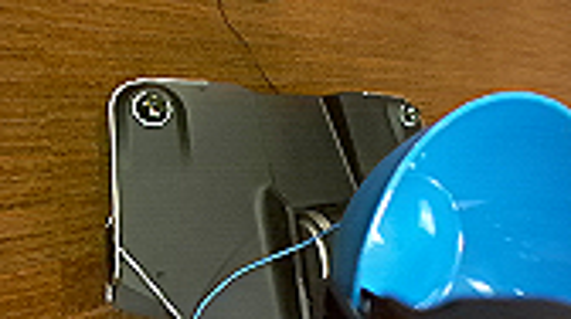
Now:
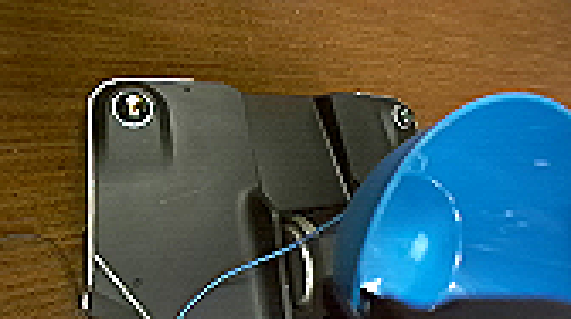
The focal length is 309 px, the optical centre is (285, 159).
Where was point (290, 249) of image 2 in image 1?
[304, 246]
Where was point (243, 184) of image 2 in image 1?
[257, 181]
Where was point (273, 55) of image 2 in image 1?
[283, 57]
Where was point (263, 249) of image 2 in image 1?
[277, 246]
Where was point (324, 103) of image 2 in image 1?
[332, 103]
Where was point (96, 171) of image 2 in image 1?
[120, 169]
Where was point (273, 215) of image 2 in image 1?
[287, 211]
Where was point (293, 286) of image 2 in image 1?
[309, 283]
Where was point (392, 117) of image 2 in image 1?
[399, 115]
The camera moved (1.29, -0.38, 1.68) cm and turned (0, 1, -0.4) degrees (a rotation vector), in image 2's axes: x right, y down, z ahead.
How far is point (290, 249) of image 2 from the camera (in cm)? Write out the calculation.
Same point in image 1: (304, 246)
Lens distortion: small
Without the rotation = (304, 246) rotated by (0, -1, 0.4) degrees = (298, 246)
Shift in x = 298 - 290 = 8 px, too small to triangulate
Estimated depth ≈ 39.8 cm
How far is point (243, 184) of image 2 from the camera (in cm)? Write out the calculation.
Same point in image 1: (257, 181)
Lens distortion: small
Without the rotation = (257, 181) rotated by (0, -1, 0.4) degrees = (251, 181)
Shift in x = 251 - 243 = 8 px, too small to triangulate
Estimated depth ≈ 47.5 cm
